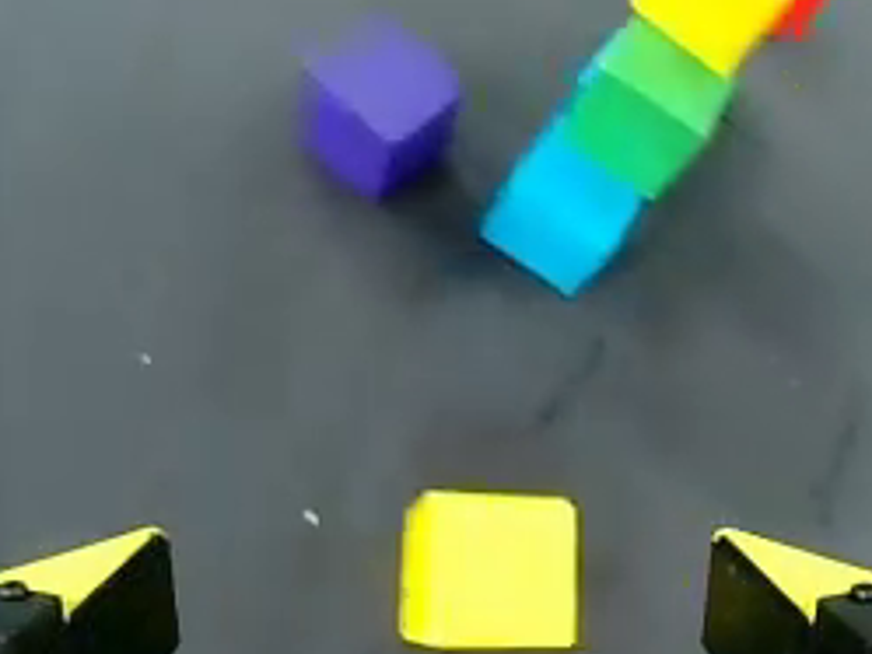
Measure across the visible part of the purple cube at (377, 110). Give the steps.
True size ≈ 4.3 cm
Opposite edges: (312, 152), (449, 66)
Size in the image = √((449 − 312)² + (152 − 66)²) = 162 px
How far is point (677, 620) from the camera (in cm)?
16.9
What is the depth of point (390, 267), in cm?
19.3
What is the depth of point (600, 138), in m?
0.17
